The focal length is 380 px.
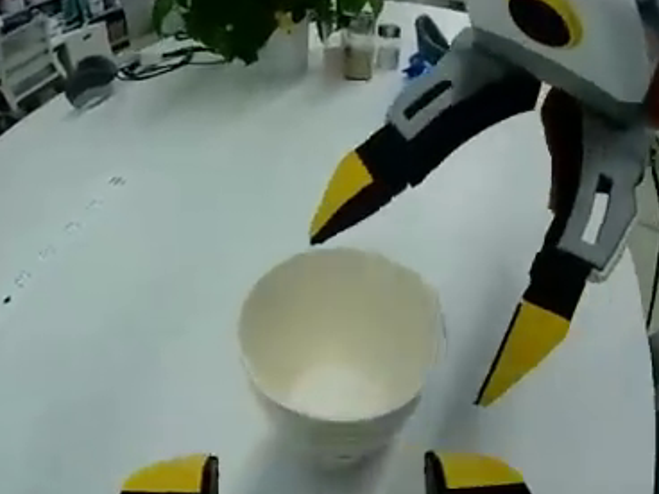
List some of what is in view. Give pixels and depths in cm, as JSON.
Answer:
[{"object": "worktop", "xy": [4, 391], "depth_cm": 21.5}]

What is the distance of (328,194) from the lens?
0.191 m

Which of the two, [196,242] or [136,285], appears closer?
[136,285]

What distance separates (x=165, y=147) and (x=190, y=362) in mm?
341

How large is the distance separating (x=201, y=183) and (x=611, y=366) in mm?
448

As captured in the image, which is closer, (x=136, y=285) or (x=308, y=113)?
(x=136, y=285)

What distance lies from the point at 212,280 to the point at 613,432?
347mm

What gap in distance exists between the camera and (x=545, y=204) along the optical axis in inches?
15.24

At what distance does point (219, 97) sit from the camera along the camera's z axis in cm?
59.8

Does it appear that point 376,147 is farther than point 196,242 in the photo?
No

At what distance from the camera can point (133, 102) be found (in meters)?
0.626

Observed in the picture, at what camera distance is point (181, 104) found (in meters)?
0.587

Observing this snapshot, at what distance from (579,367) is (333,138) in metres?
0.382

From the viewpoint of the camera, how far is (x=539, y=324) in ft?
0.428

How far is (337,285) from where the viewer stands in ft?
0.528

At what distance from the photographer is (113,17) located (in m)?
3.531

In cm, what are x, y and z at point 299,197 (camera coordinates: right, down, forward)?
(-3.0, -5.0, 38.4)

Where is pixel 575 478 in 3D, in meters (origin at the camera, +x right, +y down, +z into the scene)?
(0.170, 0.151, 0.180)
